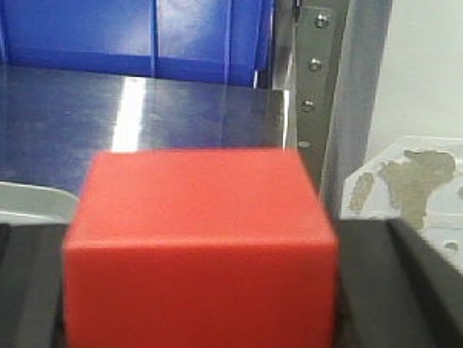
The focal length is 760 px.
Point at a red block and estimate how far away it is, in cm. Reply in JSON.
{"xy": [202, 253], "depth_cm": 8.9}
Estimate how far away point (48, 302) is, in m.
0.093
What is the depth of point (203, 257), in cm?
8.9
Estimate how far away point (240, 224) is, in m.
0.094
